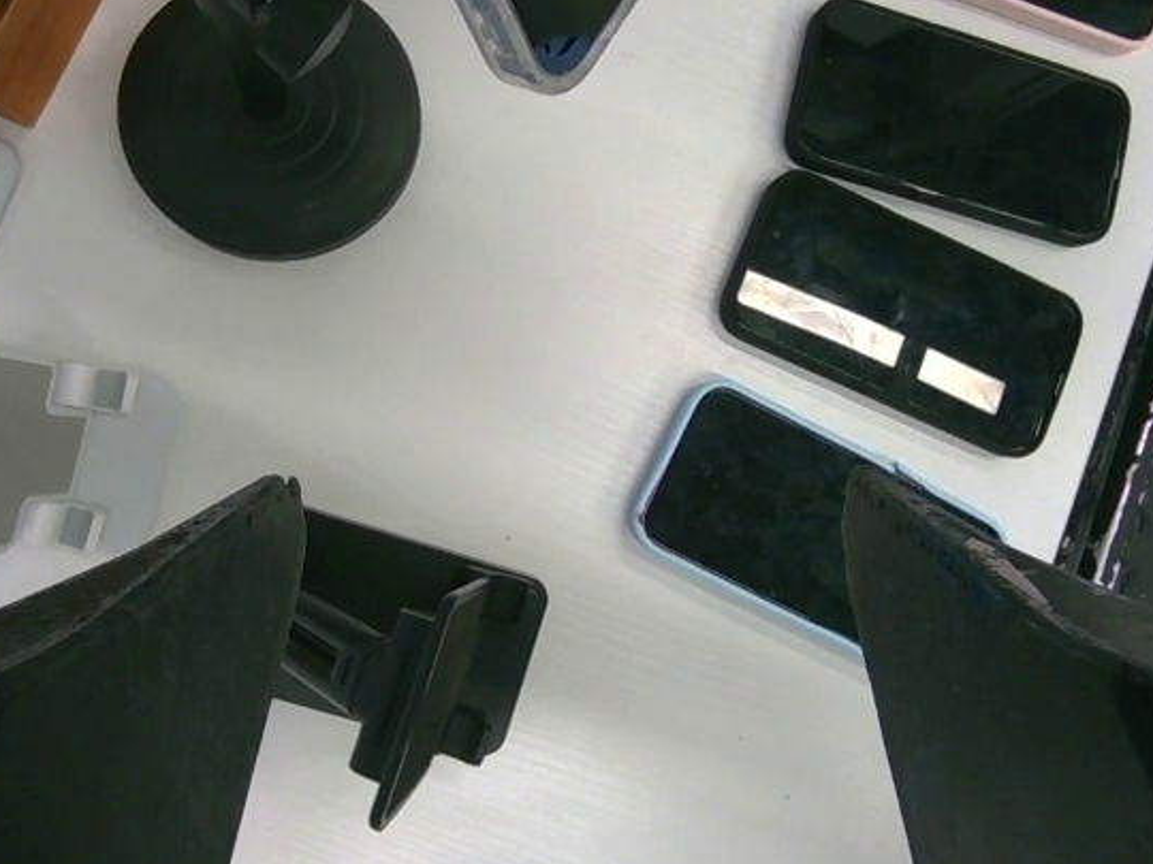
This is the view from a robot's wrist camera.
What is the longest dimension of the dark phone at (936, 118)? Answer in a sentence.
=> The maximum extent of the dark phone at (936, 118) is roughly 15.1 cm.
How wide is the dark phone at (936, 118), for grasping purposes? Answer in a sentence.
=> The width of the dark phone at (936, 118) is 7.4 cm.
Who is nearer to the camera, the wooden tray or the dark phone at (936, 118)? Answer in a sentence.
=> Of the dark phone at (936, 118) and the wooden tray, the one nearer the lens is the wooden tray.
